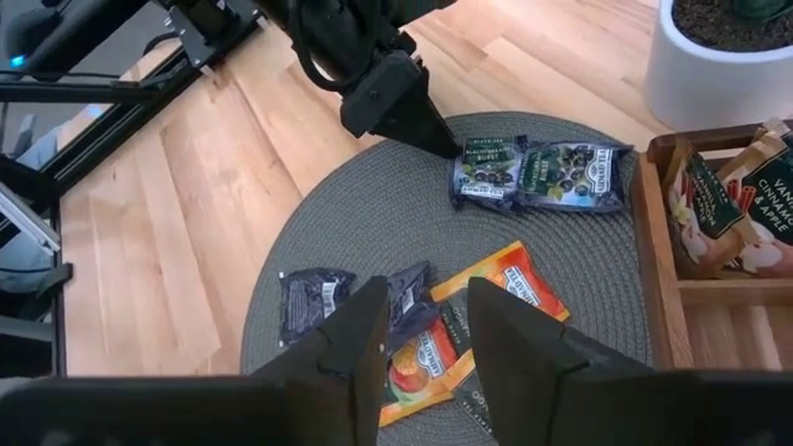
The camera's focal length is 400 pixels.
I need to move sideways to line up with the wooden tray at x=711, y=236, and the move is 6 inches right.
The along-axis distance from the fingertips to the wooden tray at x=711, y=236 works out to 4 inches.
